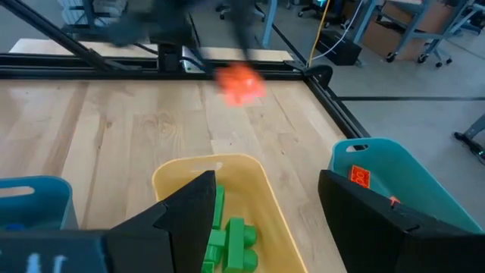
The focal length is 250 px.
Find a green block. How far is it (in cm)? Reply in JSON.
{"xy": [220, 213], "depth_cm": 32.1}
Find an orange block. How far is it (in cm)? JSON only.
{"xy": [358, 175], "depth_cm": 41.9}
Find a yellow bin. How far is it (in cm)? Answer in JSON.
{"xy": [251, 204], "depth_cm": 35.7}
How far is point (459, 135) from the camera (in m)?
2.11
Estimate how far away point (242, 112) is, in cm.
53.7
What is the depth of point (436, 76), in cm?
307.0
